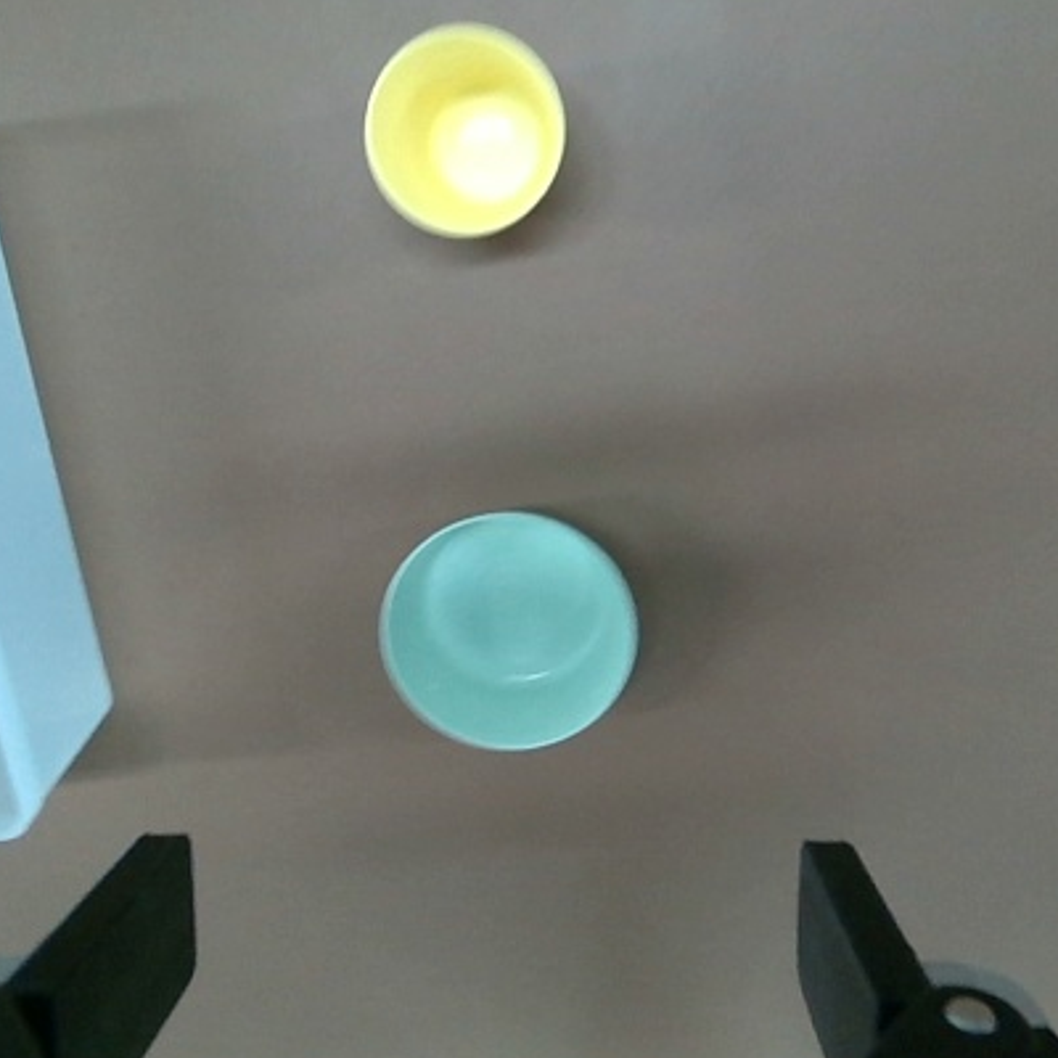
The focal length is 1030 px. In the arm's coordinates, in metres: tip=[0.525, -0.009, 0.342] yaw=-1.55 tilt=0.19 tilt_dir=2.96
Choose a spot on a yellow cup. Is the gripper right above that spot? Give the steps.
Yellow cup: pixel (466, 107)
Spot straight below the gripper: (571, 403)
Gap right in the image ≈ -0.044 m
Gap up in the image ≈ 0.138 m
Image right, in the arm's axes = (cos(yaw), sin(yaw)) = (cos(-1.55), sin(-1.55)) = (0.021, -1.000)
Image up, in the arm's axes = (-sin(yaw), cos(yaw)) = (1.000, 0.021)
Move = gap right × image right + gap up × image up = -0.044 × (0.021, -1.000) + 0.138 × (1.000, 0.021) = (0.137, 0.047) m
Goal = tip + move = (0.525, -0.009) + (0.137, 0.047) = (0.662, 0.038) m
Distance to move = √(0.137² + 0.047²) = 0.145 m
Lined up (within 0.02 m)? 0.145 ≥ 0.02, so no
